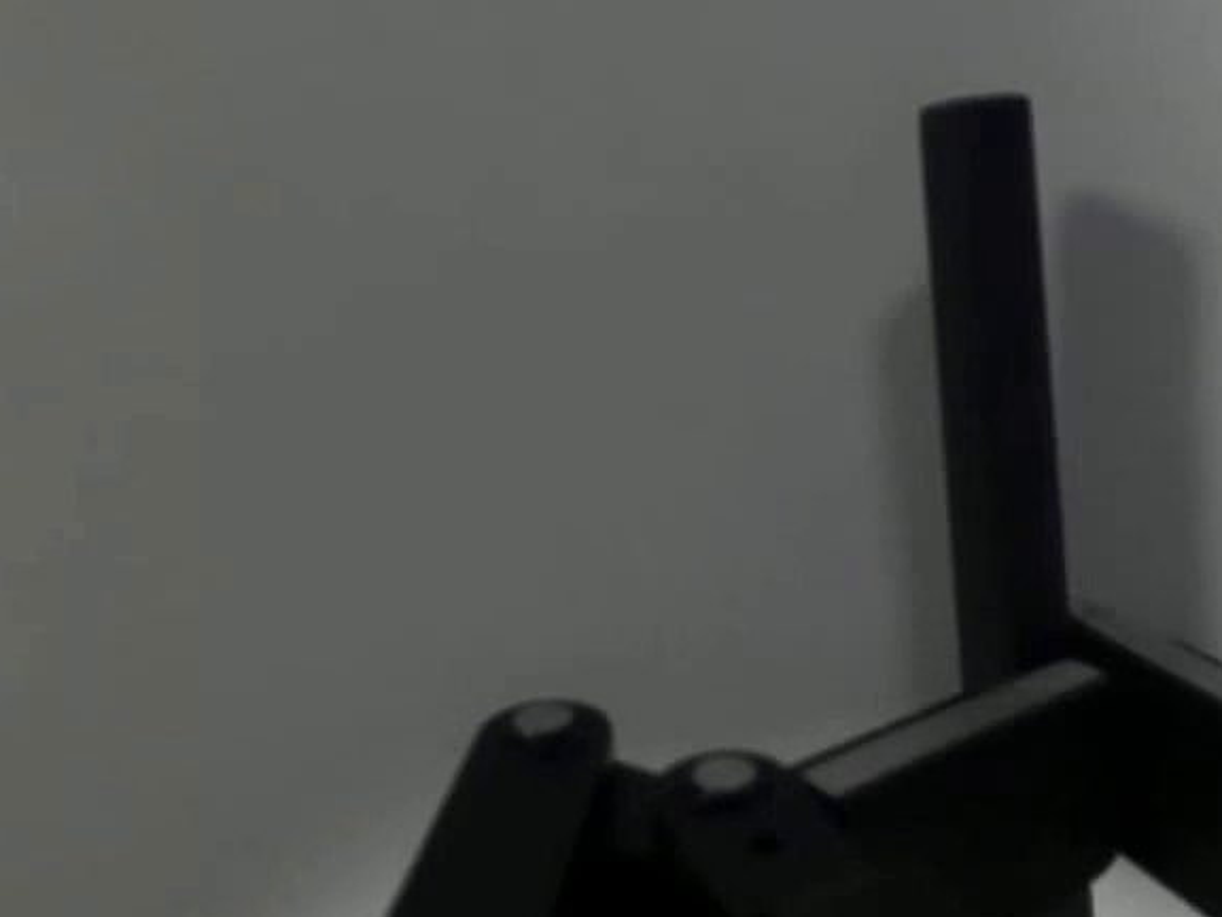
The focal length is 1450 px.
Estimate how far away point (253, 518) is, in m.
0.16
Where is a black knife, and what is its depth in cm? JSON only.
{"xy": [1000, 359], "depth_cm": 14.9}
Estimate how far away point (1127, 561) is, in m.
0.16
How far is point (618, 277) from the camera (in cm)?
15.7
